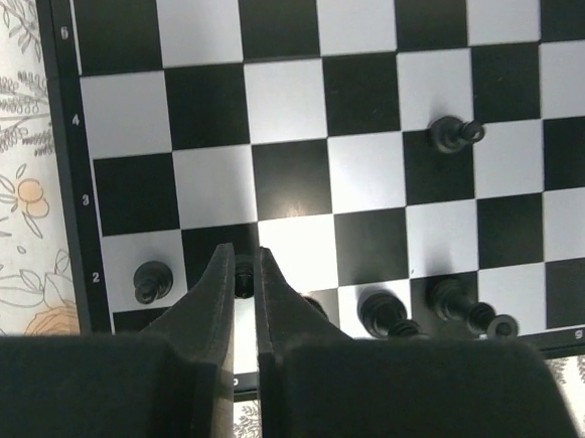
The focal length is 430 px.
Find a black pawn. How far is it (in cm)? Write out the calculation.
Location: (153, 276)
Opposite edges: (133, 282), (172, 282)
Apparent size = 172 - 133 = 39 px
Physical size: about 1.5 cm
Depth = focal length * physical size / apparent size = 430 * 1.5 / 39 = 16.5 cm
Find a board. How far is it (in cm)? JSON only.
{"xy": [269, 69], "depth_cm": 17.4}
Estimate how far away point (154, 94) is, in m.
0.171
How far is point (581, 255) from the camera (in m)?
0.193
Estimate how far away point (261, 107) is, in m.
0.175
